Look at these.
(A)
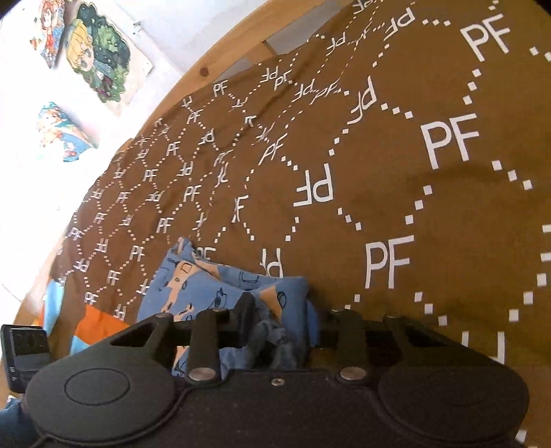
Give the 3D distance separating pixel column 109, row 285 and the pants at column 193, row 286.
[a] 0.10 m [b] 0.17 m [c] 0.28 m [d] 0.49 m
c

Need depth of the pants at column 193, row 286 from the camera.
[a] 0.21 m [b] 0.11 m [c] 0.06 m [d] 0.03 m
a

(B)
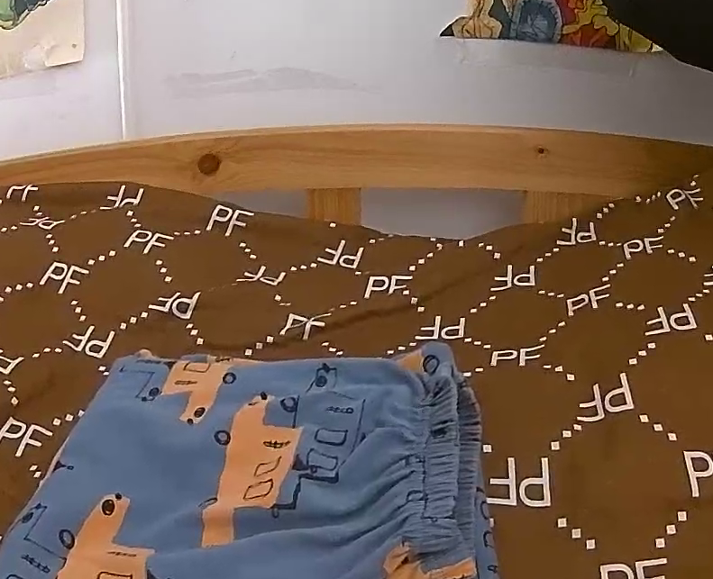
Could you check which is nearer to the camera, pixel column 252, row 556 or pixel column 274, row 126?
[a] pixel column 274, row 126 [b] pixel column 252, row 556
b

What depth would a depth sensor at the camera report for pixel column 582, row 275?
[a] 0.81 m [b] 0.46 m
b

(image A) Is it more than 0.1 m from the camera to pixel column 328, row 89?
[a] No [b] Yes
b

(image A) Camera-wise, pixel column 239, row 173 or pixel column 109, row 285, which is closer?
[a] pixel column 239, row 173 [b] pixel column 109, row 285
a

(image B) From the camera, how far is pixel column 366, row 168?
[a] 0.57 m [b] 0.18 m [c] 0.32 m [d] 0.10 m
a

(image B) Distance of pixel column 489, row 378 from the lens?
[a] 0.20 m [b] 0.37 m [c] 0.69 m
b

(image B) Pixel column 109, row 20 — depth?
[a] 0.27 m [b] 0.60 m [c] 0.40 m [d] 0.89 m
b

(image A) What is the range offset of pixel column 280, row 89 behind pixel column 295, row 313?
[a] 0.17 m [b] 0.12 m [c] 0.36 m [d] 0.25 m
a

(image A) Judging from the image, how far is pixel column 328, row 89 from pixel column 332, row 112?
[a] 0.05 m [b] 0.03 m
a

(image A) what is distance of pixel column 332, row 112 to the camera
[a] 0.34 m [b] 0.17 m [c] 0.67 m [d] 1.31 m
b

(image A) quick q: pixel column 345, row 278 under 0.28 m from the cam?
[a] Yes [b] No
a

